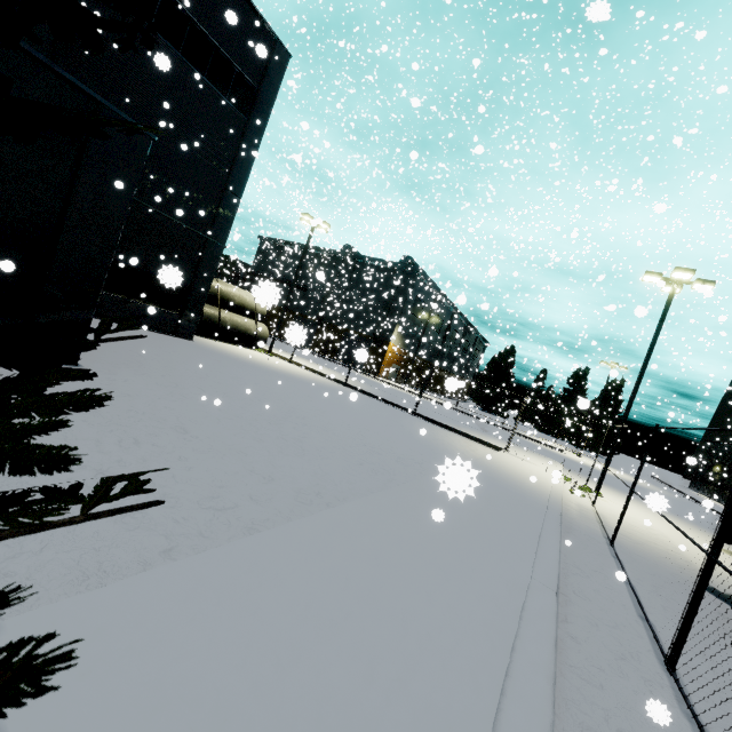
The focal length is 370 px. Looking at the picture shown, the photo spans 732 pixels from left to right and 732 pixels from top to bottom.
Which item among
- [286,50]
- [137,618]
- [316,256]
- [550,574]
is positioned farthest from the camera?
[316,256]

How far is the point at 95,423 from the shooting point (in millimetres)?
5344

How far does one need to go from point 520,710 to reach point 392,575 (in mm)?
1516

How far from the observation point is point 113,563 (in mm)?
2945

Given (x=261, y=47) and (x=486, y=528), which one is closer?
(x=261, y=47)

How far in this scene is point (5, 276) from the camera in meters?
6.58

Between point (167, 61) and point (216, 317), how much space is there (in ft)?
68.1

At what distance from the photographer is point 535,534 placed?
7027 millimetres

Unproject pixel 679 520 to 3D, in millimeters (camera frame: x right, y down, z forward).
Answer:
(15494, 7648, 18062)

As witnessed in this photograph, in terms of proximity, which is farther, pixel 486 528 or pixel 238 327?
pixel 238 327

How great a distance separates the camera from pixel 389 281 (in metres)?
51.2

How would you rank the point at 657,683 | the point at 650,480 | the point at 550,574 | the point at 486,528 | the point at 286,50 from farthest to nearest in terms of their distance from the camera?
the point at 650,480, the point at 286,50, the point at 486,528, the point at 550,574, the point at 657,683

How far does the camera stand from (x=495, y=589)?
14.5ft

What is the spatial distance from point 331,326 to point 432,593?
51366 millimetres

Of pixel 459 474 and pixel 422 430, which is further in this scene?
pixel 422 430

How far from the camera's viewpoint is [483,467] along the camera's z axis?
12.0 m

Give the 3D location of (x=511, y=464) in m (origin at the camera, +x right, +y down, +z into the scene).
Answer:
(5.87, 3.98, 14.73)

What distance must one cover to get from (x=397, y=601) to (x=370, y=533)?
3.91 feet

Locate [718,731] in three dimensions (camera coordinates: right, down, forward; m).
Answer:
(3.41, 3.53, 3.54)

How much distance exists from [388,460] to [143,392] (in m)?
5.72

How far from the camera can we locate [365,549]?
423 cm

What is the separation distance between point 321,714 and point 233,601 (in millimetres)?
1005

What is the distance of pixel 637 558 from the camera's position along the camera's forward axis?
847cm
